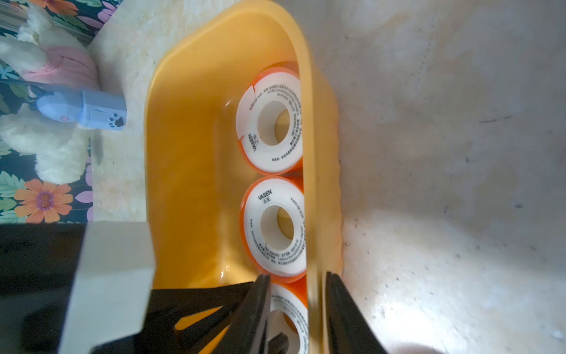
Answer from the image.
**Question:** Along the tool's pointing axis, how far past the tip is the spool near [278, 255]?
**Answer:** 4 cm.

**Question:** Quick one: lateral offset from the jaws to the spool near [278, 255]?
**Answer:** 1 cm to the left.

